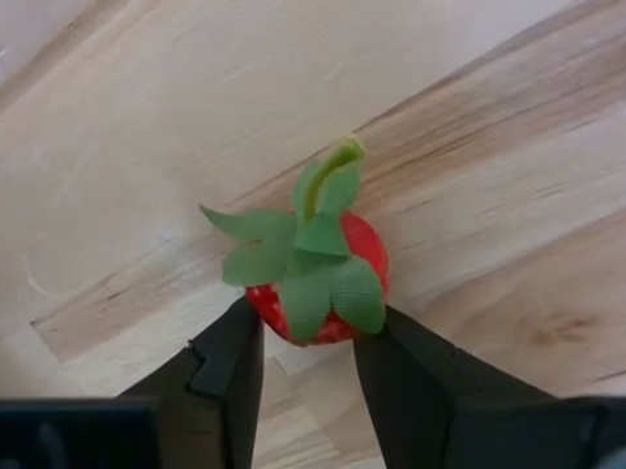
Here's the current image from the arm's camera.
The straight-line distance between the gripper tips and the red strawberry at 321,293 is 1 inch.
